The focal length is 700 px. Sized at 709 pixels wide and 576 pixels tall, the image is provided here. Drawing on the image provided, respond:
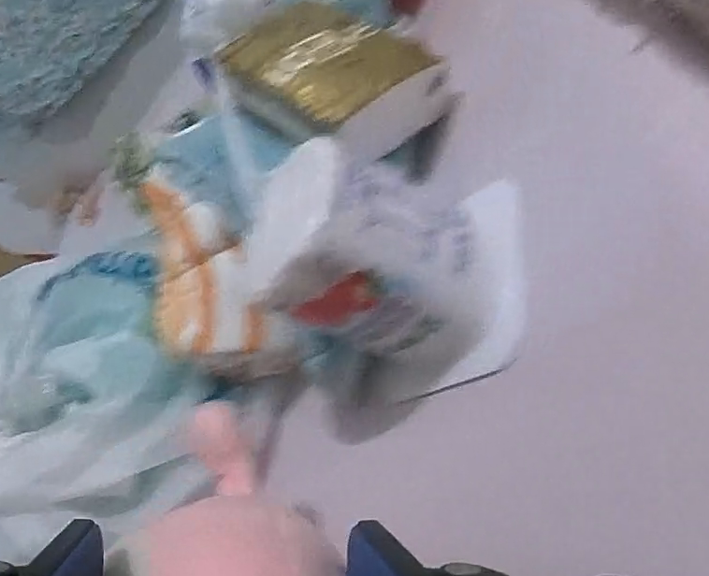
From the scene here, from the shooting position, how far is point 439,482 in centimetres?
19.2

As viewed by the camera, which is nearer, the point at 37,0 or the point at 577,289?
the point at 577,289

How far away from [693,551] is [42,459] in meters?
0.241

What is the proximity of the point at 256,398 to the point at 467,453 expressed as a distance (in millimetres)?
113

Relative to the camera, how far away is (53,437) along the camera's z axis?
26.5cm

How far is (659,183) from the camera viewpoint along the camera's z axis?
17.4cm

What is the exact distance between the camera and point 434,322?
20.9cm

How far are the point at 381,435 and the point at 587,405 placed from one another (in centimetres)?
7.3

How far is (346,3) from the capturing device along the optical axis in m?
0.289

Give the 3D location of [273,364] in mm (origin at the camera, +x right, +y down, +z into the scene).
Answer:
(-30, 28, 257)

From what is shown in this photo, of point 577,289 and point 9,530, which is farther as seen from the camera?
point 9,530

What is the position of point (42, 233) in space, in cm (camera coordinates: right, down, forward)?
(-88.1, -17.8, 186.5)

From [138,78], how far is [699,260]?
1.879m

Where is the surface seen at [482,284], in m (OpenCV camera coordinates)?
(0.039, -0.002, 0.211)

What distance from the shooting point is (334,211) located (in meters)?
0.179

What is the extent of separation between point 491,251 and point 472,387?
4.3 centimetres

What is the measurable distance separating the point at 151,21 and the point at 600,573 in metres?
1.905

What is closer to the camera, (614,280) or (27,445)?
(614,280)

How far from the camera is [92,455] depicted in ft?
0.855

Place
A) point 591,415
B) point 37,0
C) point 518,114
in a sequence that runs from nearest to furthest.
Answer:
point 591,415, point 518,114, point 37,0

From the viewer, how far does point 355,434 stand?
22.6 cm

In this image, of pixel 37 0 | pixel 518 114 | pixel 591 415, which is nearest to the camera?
pixel 591 415

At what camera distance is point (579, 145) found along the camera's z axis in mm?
201
